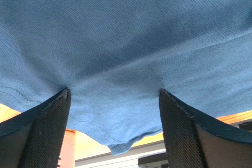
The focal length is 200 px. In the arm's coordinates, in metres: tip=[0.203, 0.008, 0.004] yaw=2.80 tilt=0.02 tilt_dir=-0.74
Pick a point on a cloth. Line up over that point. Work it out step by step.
Cloth: at (123, 14)
Where the gripper would land: (113, 92)
Gap right in the picture ~ 0.005 m
Gap up in the picture ~ 0.069 m
Picture right, in the arm's axes = (cos(yaw), sin(yaw)) = (cos(2.80), sin(2.80)) = (-0.942, 0.335)
Picture up, in the arm's axes = (-sin(yaw), cos(yaw)) = (-0.335, -0.942)
Move = gap right * picture right + gap up * picture up = 0.005 * (-0.942, 0.335) + 0.069 * (-0.335, -0.942) = (-0.028, -0.063) m
Goal = tip + move = (0.203, 0.008) + (-0.028, -0.063) = (0.175, -0.055) m
Length of the move = sqrt((-0.028)**2 + (-0.063)**2) = 0.069 m
Lined up already (within 0.02 m)? 0.069 >= 0.02, so no
